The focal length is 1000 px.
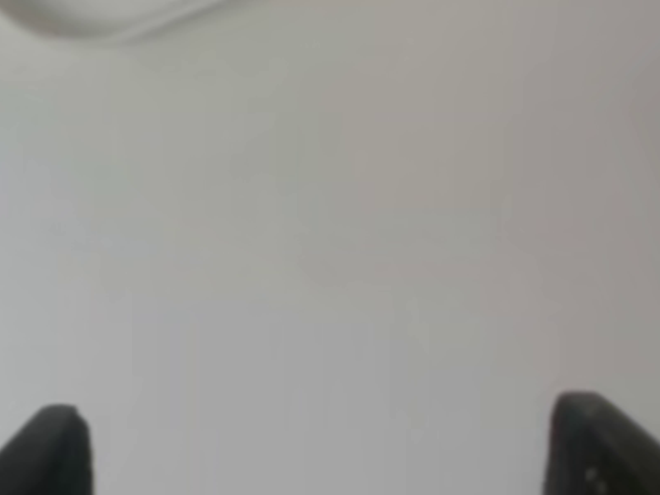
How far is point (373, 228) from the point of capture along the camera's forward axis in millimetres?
279

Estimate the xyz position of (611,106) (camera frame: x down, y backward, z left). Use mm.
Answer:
(-39, -279, -76)

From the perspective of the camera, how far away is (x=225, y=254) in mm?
279

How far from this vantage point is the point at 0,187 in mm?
277

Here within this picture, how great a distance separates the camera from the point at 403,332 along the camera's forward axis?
0.281 meters

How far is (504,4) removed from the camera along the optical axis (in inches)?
10.88

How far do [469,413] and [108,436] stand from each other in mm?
100

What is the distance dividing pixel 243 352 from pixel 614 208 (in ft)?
0.357

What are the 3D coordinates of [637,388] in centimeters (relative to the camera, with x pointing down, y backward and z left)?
(3.8, -28.3, -8.3)

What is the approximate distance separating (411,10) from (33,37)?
106 mm

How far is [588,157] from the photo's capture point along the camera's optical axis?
27.9cm

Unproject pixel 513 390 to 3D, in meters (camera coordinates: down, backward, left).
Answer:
(0.039, -0.282, -0.050)

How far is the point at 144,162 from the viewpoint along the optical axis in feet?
0.910

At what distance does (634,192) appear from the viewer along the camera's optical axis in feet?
0.919

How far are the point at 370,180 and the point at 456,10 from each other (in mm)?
52

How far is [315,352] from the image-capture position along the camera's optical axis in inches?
11.04

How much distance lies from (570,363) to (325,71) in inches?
4.10

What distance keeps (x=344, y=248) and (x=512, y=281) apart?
0.047m
